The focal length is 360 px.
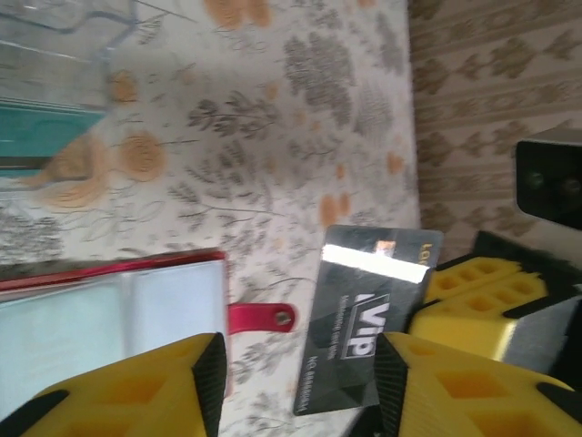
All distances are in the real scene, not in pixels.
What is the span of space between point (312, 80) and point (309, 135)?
58 mm

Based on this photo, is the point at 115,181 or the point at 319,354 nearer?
the point at 319,354

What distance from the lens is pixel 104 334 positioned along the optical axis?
176mm

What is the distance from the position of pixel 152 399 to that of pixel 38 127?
0.362 ft

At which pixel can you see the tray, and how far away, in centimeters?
(55,37), 16.7 centimeters

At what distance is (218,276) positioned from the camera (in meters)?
0.24

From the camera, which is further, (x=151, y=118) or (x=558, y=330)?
(x=151, y=118)

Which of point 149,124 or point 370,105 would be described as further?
point 370,105

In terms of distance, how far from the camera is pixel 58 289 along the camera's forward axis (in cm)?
15.9

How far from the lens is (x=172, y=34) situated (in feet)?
0.73

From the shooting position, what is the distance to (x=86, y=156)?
0.584ft

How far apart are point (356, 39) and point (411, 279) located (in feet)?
1.31

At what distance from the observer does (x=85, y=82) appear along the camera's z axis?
0.18 m

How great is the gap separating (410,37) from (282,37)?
19.54 inches

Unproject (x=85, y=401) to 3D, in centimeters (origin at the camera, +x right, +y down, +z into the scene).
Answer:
(-3.6, 3.2, 6.1)

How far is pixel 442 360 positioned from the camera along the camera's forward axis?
0.239 ft

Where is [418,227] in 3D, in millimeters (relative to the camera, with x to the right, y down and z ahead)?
(237, 15, 674)

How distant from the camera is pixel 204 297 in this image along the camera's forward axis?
228 millimetres
